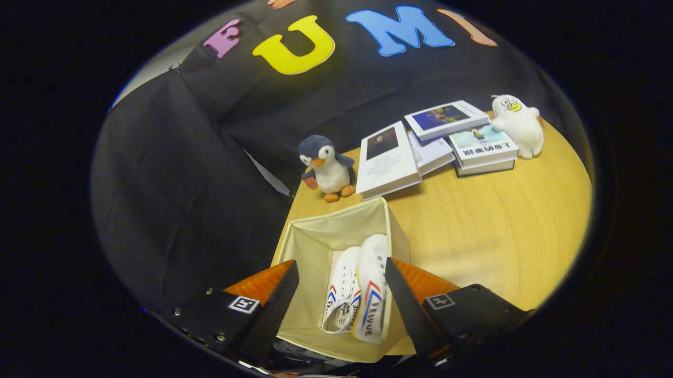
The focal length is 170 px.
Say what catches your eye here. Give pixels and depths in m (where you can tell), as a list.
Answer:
- open storage box [316, 241]: 0.324 m
- bench [499, 231]

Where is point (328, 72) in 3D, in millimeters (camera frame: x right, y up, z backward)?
(-47, 523, -479)

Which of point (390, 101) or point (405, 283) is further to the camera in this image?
point (390, 101)

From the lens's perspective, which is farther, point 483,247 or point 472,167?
point 472,167

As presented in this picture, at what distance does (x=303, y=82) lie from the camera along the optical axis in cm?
52.3

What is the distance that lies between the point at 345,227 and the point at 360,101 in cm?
56.4

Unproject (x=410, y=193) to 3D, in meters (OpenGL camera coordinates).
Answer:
(0.161, 0.006, -0.378)

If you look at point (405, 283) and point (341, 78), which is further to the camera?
point (341, 78)

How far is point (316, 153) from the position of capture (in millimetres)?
387

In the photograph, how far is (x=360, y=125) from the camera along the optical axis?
655 millimetres

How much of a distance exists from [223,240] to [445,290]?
92.4cm

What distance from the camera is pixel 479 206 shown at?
0.847ft

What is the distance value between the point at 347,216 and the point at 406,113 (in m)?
0.573

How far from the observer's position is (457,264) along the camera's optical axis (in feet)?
0.742

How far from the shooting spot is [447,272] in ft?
0.749

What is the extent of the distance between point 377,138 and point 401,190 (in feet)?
0.645

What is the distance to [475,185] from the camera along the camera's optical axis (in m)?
0.287

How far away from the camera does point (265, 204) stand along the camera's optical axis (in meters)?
0.901
